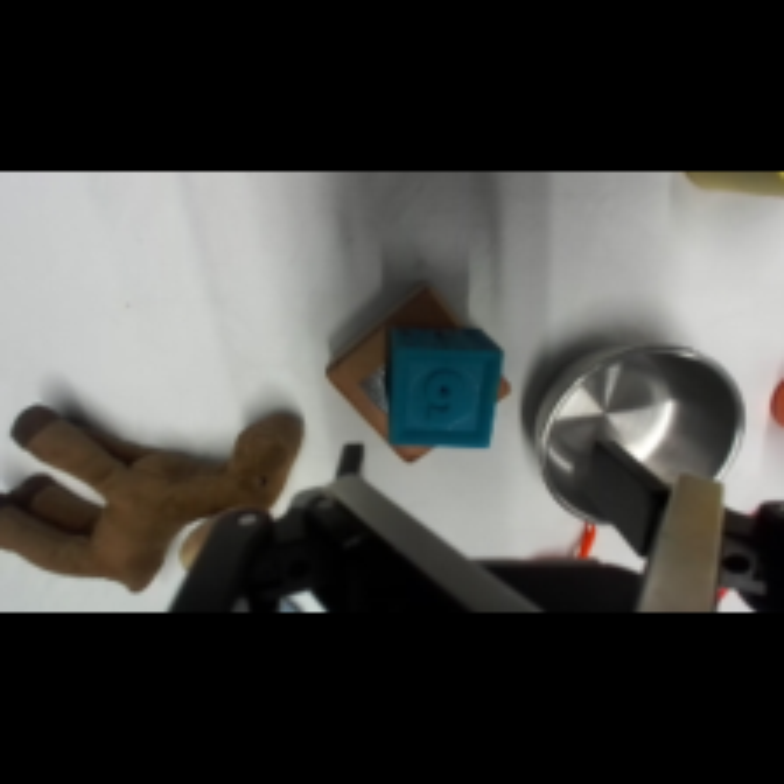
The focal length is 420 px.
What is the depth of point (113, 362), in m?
0.301
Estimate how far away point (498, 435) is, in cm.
32.8
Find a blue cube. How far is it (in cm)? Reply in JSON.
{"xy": [442, 383], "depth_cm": 21.1}
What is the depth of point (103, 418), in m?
0.315
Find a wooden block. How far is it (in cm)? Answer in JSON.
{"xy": [358, 372], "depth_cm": 26.8}
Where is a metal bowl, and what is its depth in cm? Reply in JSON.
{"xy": [677, 411], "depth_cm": 30.7}
